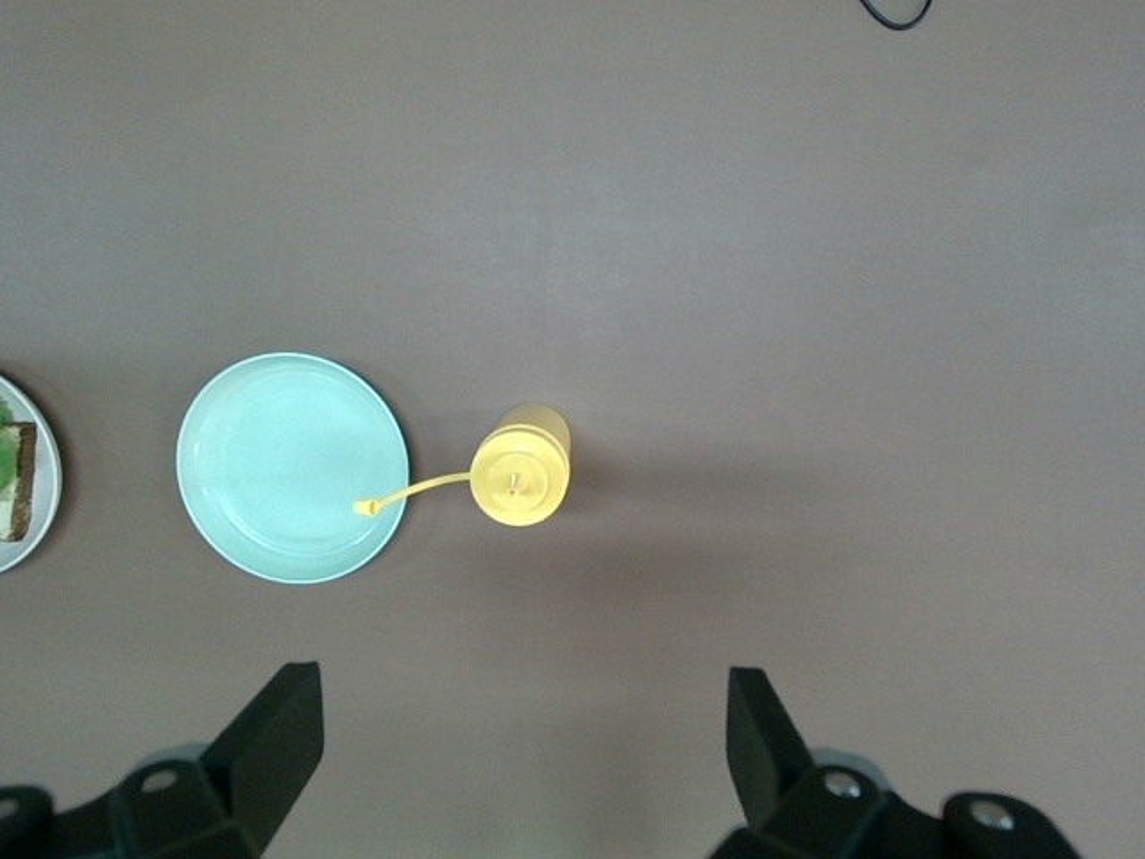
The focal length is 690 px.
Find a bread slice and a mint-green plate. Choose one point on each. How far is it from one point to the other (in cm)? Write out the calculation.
Bread slice: pixel (18, 493), depth ≈ 60.2 cm
Mint-green plate: pixel (288, 439), depth ≈ 59.6 cm
Difference across the image ≈ 24.6 cm
Depth difference = 60.2 - 59.6 = 0.6 cm
Straight-line distance = √(difference across the image² + depth difference²) = √(24.6² + 0.6²) = 24.6 cm
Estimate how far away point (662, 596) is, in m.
0.616
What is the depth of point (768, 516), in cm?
60.3
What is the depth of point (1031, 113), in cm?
55.2
